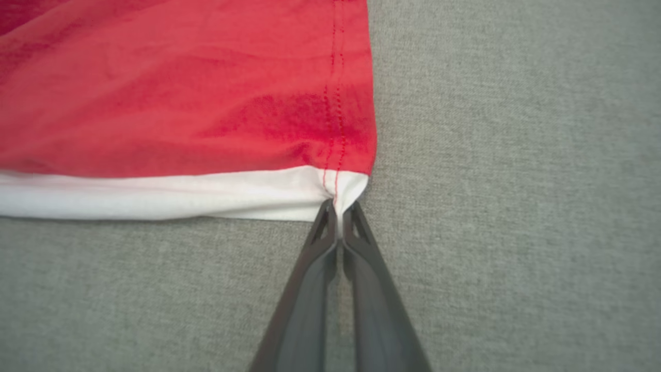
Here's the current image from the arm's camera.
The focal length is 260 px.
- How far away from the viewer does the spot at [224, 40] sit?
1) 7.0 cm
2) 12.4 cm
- 2)
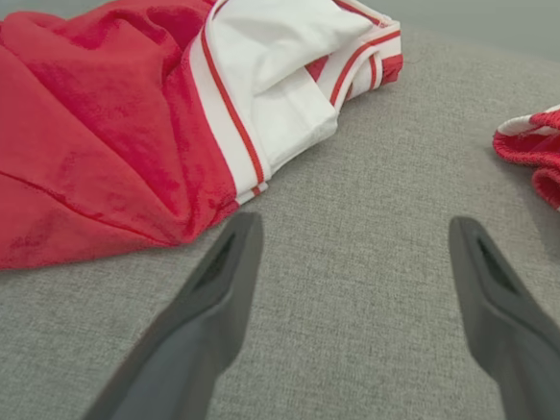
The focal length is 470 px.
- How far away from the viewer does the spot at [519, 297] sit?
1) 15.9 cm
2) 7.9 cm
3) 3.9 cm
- 2)
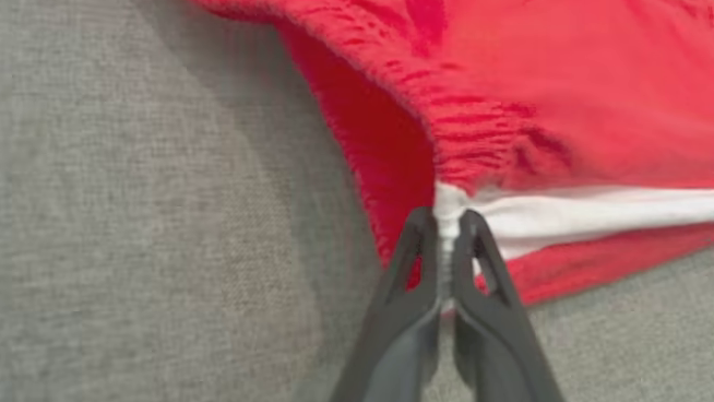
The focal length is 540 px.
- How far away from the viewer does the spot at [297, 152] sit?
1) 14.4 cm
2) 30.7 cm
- 1)
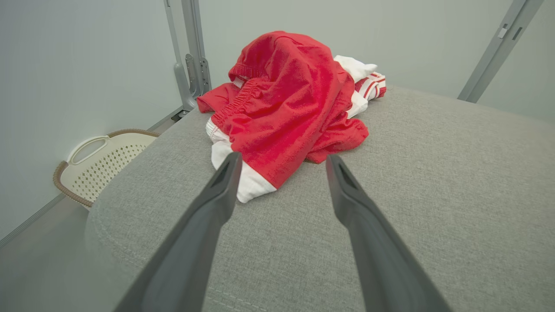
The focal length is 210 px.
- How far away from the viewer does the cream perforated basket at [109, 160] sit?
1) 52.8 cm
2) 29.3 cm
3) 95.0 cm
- 1)
